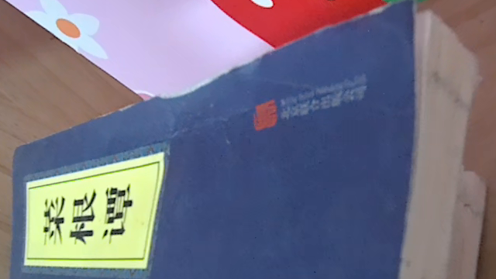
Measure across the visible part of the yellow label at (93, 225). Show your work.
True size ≈ 3.0 cm
Opposite edges: (93, 268), (95, 166)
Size in pixels = √((95 − 93)² + (268 − 166)²) = 102 px
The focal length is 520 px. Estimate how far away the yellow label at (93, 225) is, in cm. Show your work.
Distance = focal length × true size ÷ size in pixels = 520 × 3.0 ÷ 102 = 15.3 cm
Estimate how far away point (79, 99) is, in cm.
26.8
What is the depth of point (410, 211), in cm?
8.0
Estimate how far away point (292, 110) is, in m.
0.104
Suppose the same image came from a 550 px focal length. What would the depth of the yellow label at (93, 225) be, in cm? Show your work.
Distance = focal length × true size ÷ size in pixels = 550 × 3.0 ÷ 102 = 16.2 cm
